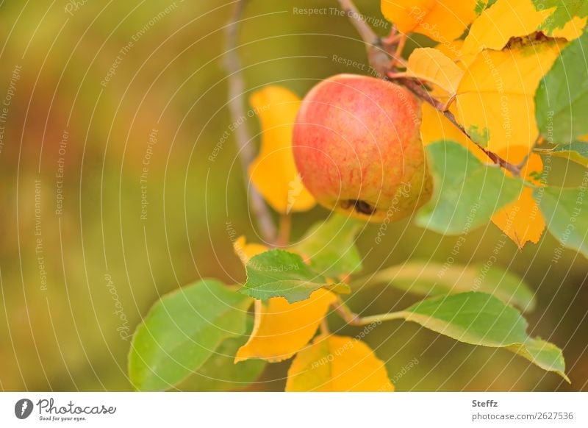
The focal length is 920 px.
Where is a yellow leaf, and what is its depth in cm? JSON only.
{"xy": [278, 152], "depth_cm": 48.7}
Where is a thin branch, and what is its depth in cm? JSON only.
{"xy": [454, 121], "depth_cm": 38.9}
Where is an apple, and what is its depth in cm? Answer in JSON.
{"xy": [361, 148], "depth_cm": 38.3}
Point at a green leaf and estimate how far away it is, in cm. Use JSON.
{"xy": [485, 326], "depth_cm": 41.0}
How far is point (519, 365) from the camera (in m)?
0.599
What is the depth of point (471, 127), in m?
0.388
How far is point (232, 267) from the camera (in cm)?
56.4
